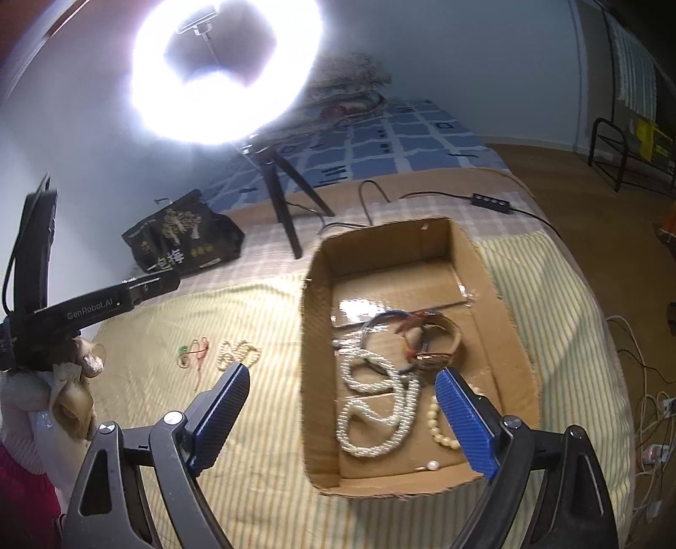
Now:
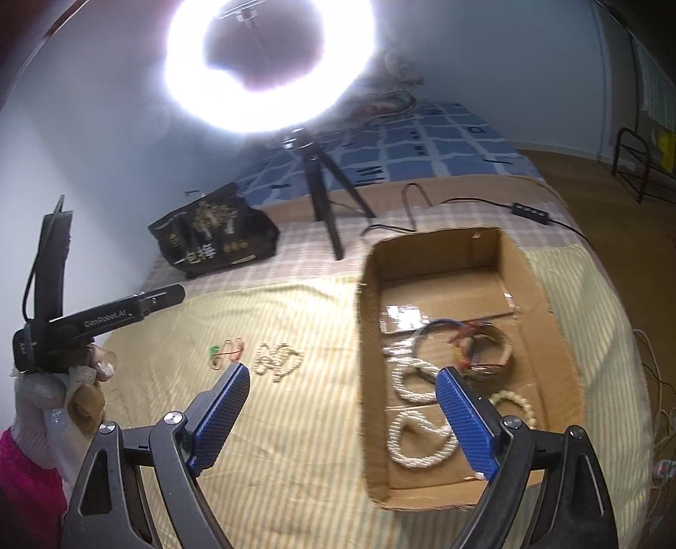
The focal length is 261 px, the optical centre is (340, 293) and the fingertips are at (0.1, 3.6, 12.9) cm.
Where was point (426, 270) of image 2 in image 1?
[377, 264]
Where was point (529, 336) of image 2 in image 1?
[481, 324]
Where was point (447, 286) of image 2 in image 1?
[398, 278]
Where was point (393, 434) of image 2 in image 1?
[342, 423]
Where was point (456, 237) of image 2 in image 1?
[404, 230]
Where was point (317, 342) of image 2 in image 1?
[274, 337]
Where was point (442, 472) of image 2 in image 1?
[391, 462]
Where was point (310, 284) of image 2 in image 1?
[269, 283]
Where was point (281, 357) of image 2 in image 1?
[241, 353]
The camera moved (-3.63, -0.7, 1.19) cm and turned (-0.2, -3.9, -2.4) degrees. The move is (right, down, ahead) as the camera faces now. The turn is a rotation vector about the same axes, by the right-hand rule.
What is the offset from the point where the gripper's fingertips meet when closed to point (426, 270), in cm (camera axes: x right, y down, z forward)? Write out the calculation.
In image 1: (377, 264)
Lens distortion: too large to triangulate
Estimated depth ≈ 31.0 cm
Right of the camera ≈ 10.7 cm
Down from the camera ≈ -2.9 cm
Offset = (right, down, depth) - fingertips = (10.7, -2.9, 31.0) - (0.1, 3.6, 12.9) = (10.6, -6.5, 18.1) cm
Is that point where the fingertips would close? no
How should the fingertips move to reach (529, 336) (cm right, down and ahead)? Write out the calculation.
In image 1: (481, 324)
Lens distortion: too large to triangulate
Estimated depth ≈ 21.3 cm
Right of the camera ≈ 19.4 cm
Down from the camera ≈ 4.4 cm
Offset = (right, down, depth) - fingertips = (19.4, 4.4, 21.3) - (0.1, 3.6, 12.9) = (19.3, 0.8, 8.4) cm
Is that point where the fingertips would close? no
